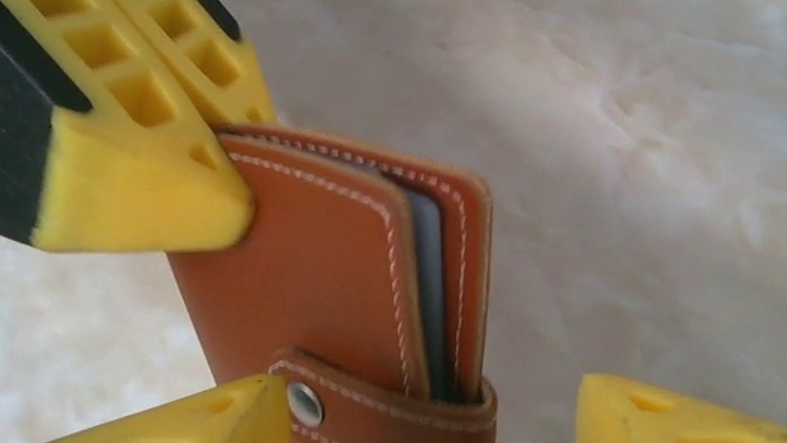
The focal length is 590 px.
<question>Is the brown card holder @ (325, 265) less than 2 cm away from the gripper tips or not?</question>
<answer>No.</answer>
